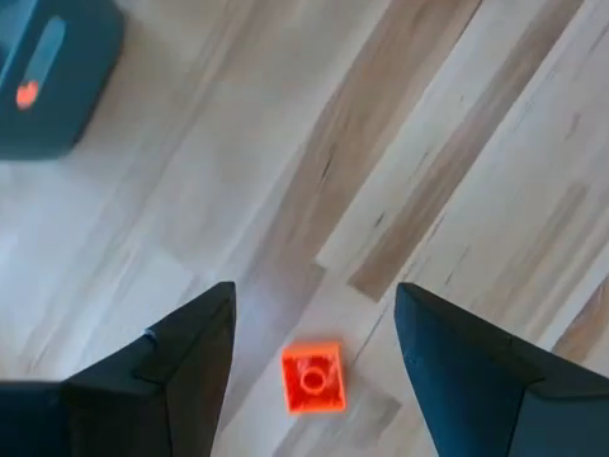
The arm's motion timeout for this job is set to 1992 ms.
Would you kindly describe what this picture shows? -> Two dark gripper fingers are open above a light wood-look surface, with a small orange block near them and part of a dark teal container in the upper left corner.
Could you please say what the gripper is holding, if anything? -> The gripper's fingers are open and it isn't holding anything.
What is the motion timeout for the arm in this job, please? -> 1992 ms
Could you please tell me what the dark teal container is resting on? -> It is resting on a light wood-look surface.
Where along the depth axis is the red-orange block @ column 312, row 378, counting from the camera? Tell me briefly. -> 22.4cm.
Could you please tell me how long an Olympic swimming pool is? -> 50 metres
